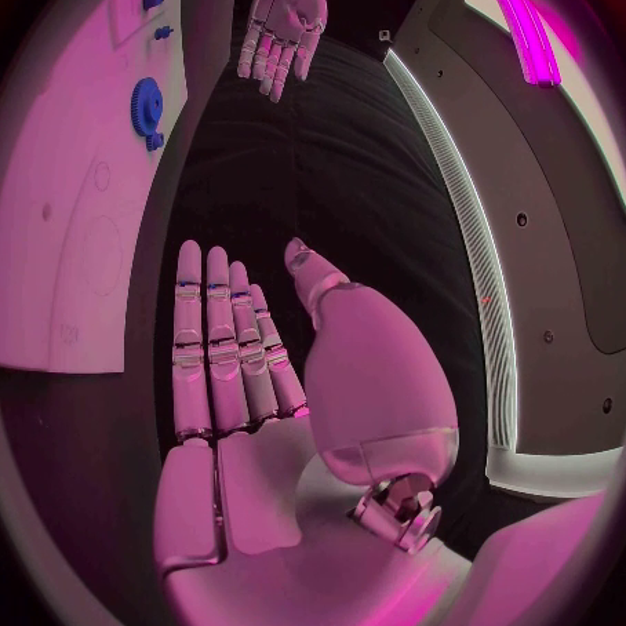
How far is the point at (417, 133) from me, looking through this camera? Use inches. 54.1 inches
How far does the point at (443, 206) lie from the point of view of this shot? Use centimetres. 117.5 centimetres
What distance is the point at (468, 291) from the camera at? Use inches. 41.2 inches
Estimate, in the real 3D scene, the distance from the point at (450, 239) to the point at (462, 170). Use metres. 0.755 metres
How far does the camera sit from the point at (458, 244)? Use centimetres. 113.3 centimetres
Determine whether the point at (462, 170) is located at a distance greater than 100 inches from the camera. No
